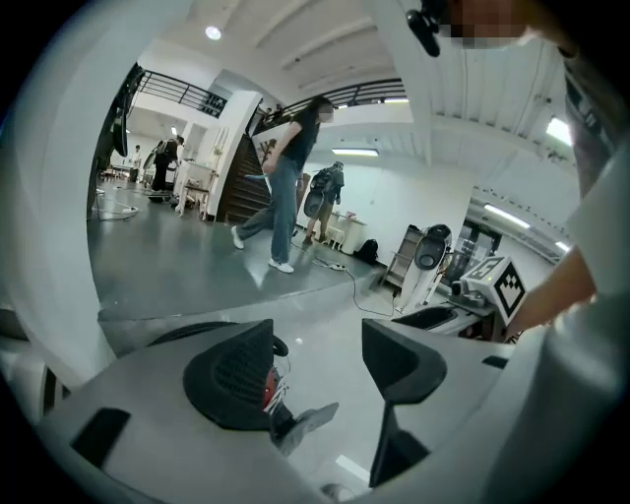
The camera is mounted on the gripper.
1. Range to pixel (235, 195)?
248.7 centimeters
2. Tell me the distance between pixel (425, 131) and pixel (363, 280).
237.1 centimeters
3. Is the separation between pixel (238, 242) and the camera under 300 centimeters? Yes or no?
yes
